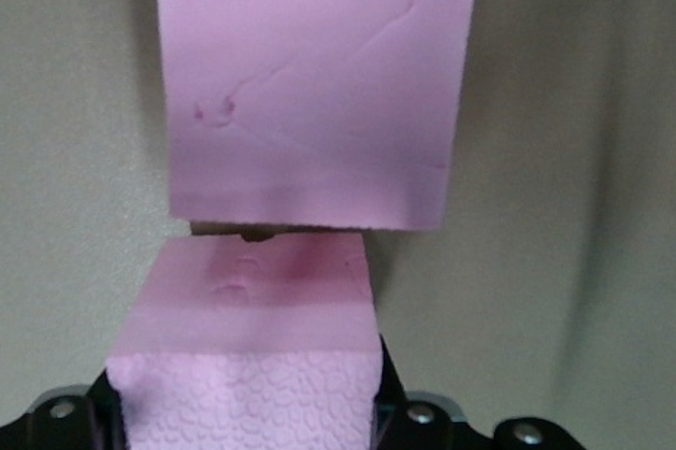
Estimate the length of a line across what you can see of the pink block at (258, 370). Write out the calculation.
Real span ~ 5.7 cm
Edge pixels: (108, 370), (379, 370)
Span in the image = 379 - 108 = 271 px
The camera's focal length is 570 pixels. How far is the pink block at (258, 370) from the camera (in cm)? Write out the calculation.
Depth = focal length * real span / span in the image = 570 * 5.7 / 271 = 12.0 cm
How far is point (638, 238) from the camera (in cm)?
19.3
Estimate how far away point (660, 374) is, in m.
0.215
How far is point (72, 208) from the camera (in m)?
0.187
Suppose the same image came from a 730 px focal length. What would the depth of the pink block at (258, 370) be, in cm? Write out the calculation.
Depth = focal length * real span / span in the image = 730 * 5.7 / 271 = 15.4 cm
